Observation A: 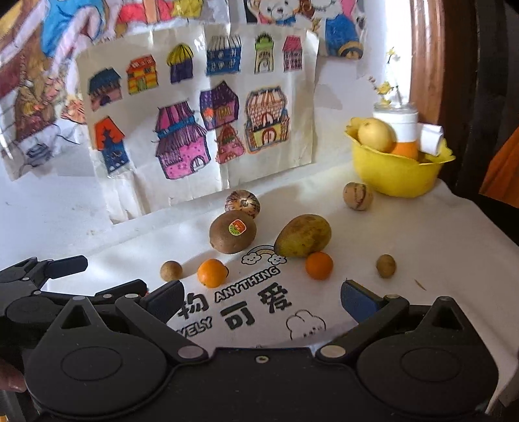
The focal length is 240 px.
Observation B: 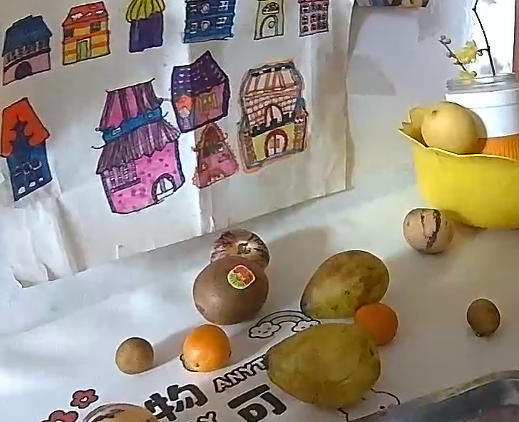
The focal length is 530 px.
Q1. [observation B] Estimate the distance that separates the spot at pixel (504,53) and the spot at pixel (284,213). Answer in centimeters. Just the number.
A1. 34.8

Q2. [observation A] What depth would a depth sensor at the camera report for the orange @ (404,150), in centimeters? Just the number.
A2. 34.3

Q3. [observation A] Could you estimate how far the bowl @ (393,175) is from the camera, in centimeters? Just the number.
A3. 34.7

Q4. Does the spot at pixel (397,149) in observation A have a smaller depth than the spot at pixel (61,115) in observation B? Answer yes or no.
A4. Yes

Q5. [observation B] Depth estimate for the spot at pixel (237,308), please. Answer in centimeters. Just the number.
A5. 41.2

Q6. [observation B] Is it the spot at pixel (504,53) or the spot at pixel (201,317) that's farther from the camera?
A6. spot at pixel (504,53)

